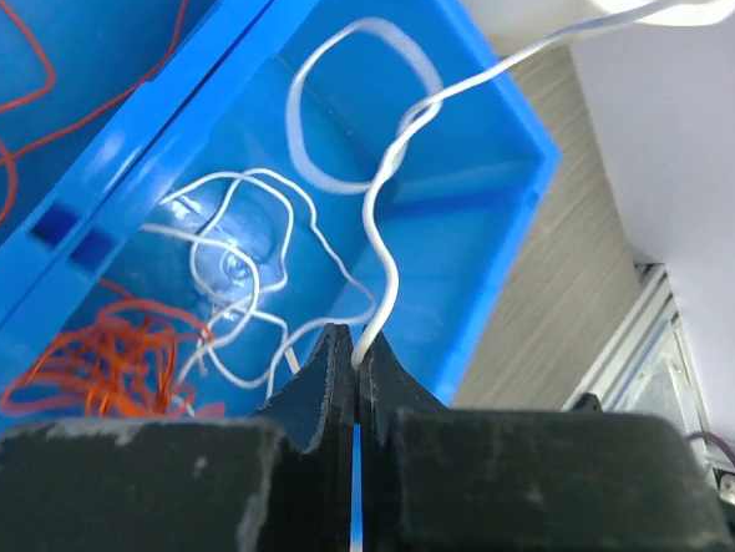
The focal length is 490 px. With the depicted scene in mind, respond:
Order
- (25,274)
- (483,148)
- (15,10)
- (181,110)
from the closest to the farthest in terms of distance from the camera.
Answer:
(25,274), (181,110), (15,10), (483,148)

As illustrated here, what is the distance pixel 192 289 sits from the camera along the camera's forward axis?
24.7cm

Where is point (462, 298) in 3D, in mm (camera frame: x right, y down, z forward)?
(43, 10, 223)

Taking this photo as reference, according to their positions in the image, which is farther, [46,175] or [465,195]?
[465,195]

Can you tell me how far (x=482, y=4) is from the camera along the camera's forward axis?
24.7cm

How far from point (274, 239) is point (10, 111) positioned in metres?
0.13

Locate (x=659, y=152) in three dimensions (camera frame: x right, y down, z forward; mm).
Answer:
(302, -127, 502)

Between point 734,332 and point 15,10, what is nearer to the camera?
point 15,10

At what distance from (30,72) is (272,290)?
5.82 inches

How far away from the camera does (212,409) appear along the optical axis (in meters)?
0.25

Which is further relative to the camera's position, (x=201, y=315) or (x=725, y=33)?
(x=725, y=33)

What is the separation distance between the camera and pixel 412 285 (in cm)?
25.4

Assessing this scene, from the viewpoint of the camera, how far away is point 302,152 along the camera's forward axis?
0.28 meters

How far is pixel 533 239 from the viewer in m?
0.43

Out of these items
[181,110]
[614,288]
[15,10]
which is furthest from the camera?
[614,288]

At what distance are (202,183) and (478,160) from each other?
14.7 centimetres

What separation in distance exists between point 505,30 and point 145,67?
193 mm

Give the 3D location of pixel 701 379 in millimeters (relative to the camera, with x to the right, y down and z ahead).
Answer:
(442, 137, 642)

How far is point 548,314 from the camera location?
1.452 ft

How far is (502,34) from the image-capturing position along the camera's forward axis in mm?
282

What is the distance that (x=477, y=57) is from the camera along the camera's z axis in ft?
0.71

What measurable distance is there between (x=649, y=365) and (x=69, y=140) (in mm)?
592

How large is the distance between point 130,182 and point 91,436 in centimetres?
11.5
